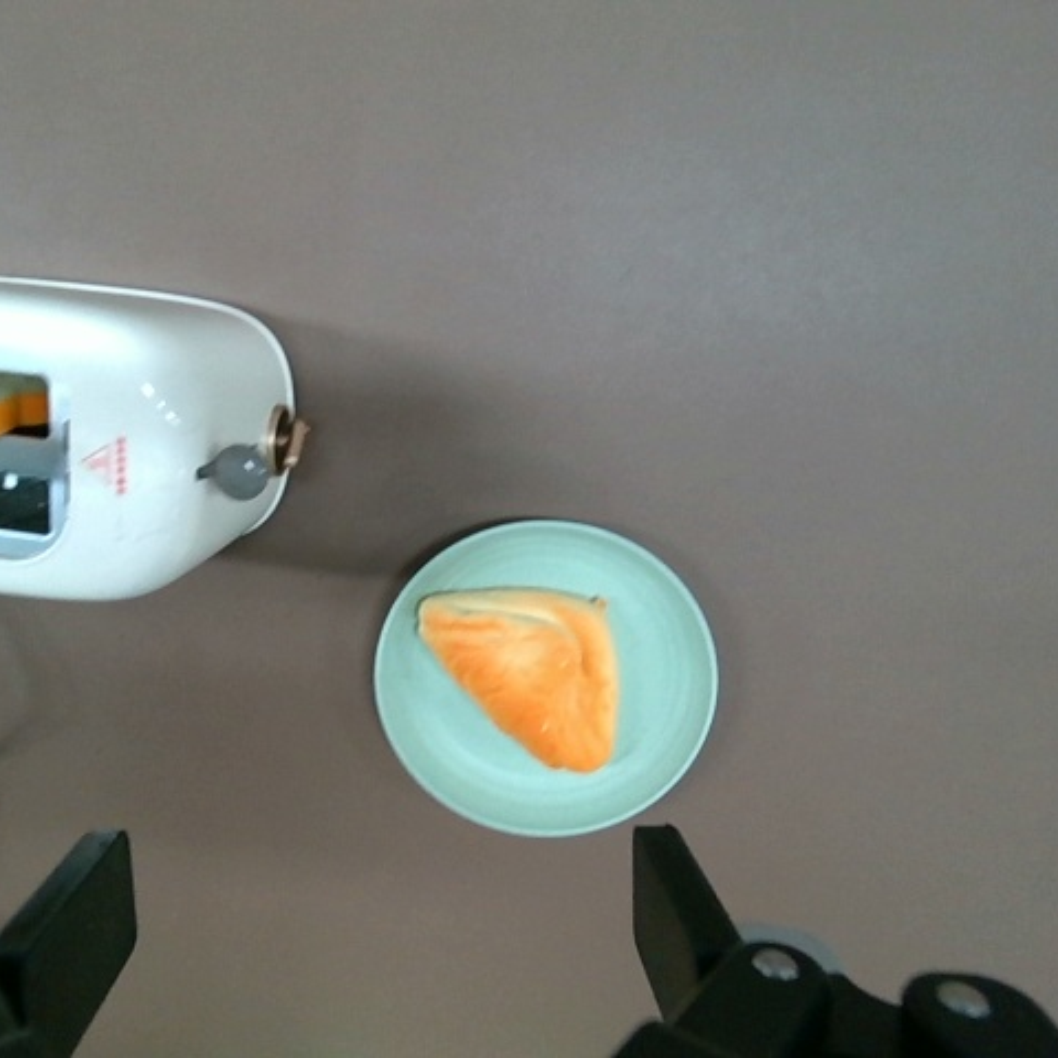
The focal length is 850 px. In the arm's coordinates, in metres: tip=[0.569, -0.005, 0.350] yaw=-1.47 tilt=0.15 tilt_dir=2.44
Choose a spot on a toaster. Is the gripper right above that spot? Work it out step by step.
Toaster: pixel (150, 441)
Spot straight below the gripper: (495, 482)
Gap right in the image: about -0.130 m
Gap up in the image: about 0.045 m
Image right, in the arm's axes = (cos(yaw), sin(yaw)) = (cos(-1.47), sin(-1.47)) = (0.101, -0.995)
Image up, in the arm's axes = (-sin(yaw), cos(yaw)) = (0.995, 0.101)
Move = gap right * image right + gap up * image up = -0.130 * (0.101, -0.995) + 0.045 * (0.995, 0.101) = (0.032, 0.134) m
New position = tip + move = (0.569, -0.005) + (0.032, 0.134) = (0.601, 0.129) m
Distance to move = sqrt(0.032^2 + 0.134^2) = 0.138 m
Lined up (within 0.02 m)? 0.138 >= 0.02, so no
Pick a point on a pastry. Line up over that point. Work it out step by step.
Pastry: pixel (532, 668)
Spot straight below the gripper: (495, 482)
Gap right in the image: about 0.022 m
Gap up in the image: about -0.096 m
Image right, in the arm's axes = (cos(yaw), sin(yaw)) = (cos(-1.47), sin(-1.47)) = (0.101, -0.995)
Image up, in the arm's axes = (-sin(yaw), cos(yaw)) = (0.995, 0.101)
Move = gap right * image right + gap up * image up = 0.022 * (0.101, -0.995) + (-0.096) * (0.995, 0.101) = (-0.093, -0.032) m
New position = tip + move = (0.569, -0.005) + (-0.093, -0.032) = (0.476, -0.037) m
Distance to move = sqrt((-0.093)^2 + (-0.032)^2) = 0.098 m
Already lined up (within 0.02 m)? 0.098 >= 0.02, so no
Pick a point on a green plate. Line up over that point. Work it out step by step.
Green plate: pixel (655, 598)
Spot straight below the gripper: (495, 482)
Gap right in the image: about 0.092 m
Gap up in the image: about -0.067 m
Image right, in the arm's axes = (cos(yaw), sin(yaw)) = (cos(-1.47), sin(-1.47)) = (0.101, -0.995)
Image up, in the arm's axes = (-sin(yaw), cos(yaw)) = (0.995, 0.101)
Move = gap right * image right + gap up * image up = 0.092 * (0.101, -0.995) + (-0.067) * (0.995, 0.101) = (-0.057, -0.098) m
New position = tip + move = (0.569, -0.005) + (-0.057, -0.098) = (0.512, -0.103) m
Distance to move = sqrt((-0.057)^2 + (-0.098)^2) = 0.113 m
Already lined up (within 0.02 m)? 0.113 >= 0.02, so no
